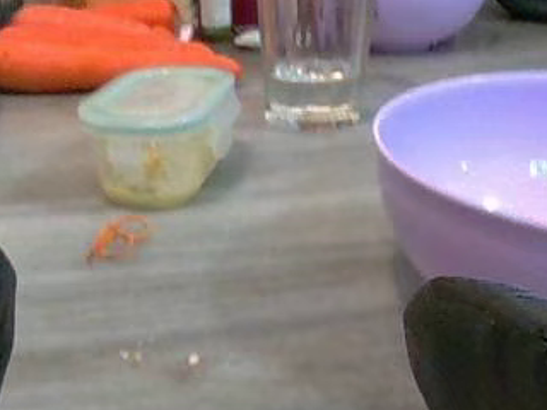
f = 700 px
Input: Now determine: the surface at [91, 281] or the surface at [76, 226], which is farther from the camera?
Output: That's the surface at [76, 226].
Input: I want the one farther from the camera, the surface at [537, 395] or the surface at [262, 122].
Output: It would be the surface at [262, 122].
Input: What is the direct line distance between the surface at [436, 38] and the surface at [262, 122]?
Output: They're about 204 millimeters apart.
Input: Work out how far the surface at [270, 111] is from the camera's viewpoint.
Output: That's 421 millimeters.
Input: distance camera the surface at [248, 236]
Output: About 297 millimeters from the camera.
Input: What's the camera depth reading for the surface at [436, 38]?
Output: I'd estimate 564 millimeters.
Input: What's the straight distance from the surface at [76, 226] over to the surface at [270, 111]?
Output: It's about 158 millimeters.
